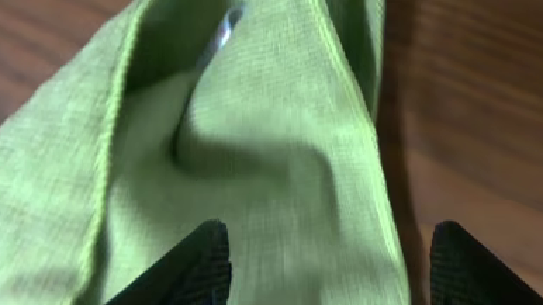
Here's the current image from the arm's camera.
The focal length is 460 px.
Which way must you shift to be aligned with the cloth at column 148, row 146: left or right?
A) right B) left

B

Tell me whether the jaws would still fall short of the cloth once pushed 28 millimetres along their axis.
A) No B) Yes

B

